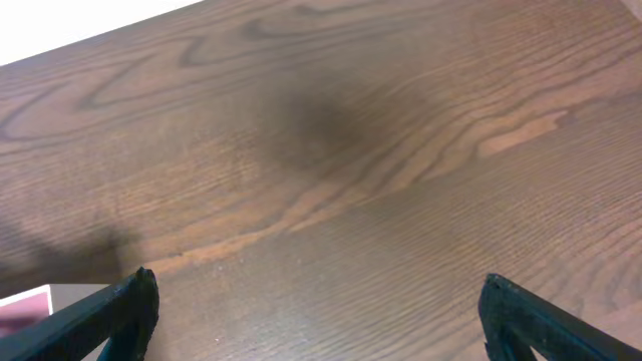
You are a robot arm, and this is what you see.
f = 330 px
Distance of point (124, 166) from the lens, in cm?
approximately 37.3 cm
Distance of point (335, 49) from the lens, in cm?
approximately 41.2 cm
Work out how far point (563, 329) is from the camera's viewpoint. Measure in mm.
approximately 65 mm
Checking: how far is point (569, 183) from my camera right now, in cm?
approximately 34.3 cm
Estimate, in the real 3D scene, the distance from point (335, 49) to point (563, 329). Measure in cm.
approximately 39.9 cm
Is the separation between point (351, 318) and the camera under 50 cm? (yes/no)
yes
